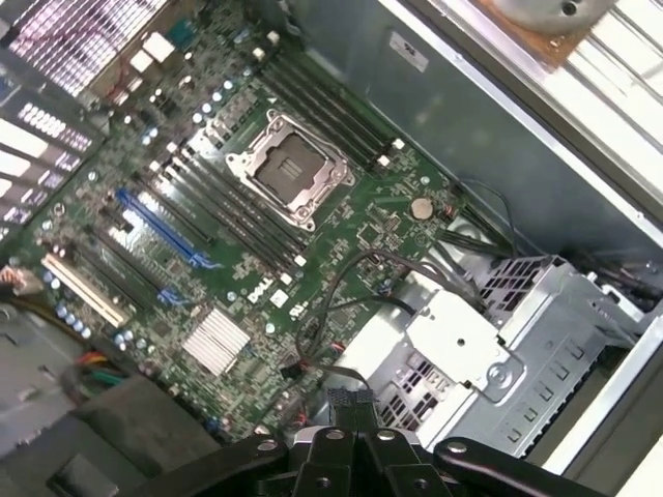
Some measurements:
true distance the surface at <83, 124> to the surface at <295, 358>:
0.262 m
which nearer the surface at <597, 461> vs the surface at <601, 38>:
The surface at <597, 461>
deeper of the surface at <566, 475> and the surface at <164, 240>:
The surface at <164, 240>
measured depth of the surface at <265, 32>:
0.378 m
